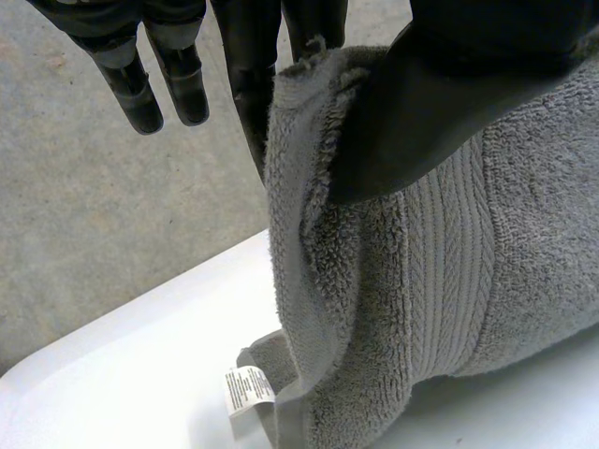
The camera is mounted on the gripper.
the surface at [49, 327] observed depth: 63 cm
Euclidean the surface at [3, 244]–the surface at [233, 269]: 37 cm
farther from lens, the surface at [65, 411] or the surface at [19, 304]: the surface at [19, 304]
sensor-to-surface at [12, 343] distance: 61 cm
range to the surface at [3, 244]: 59 cm
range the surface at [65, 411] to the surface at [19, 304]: 27 cm
